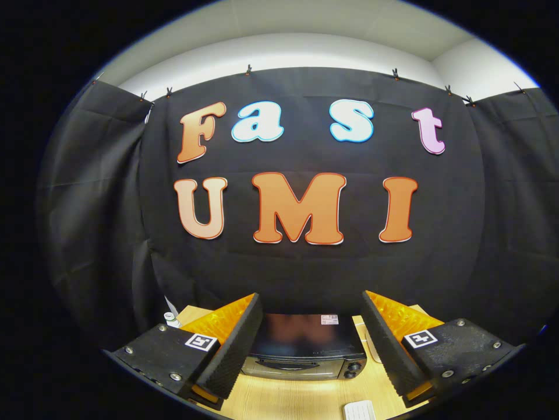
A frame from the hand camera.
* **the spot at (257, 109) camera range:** 760 millimeters.
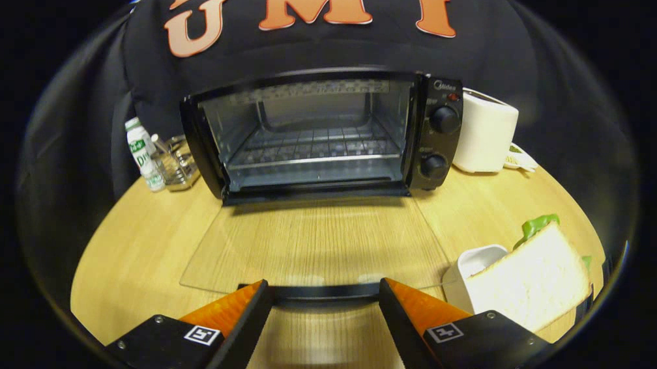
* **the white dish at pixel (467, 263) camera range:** 170 millimeters.
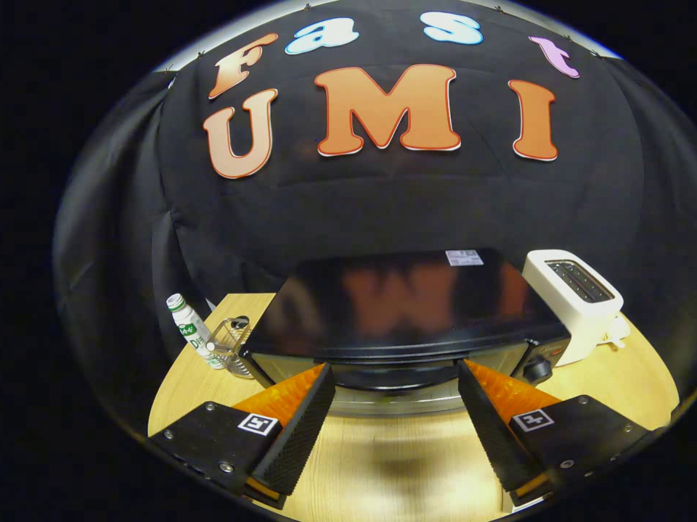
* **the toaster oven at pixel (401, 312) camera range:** 223 millimeters.
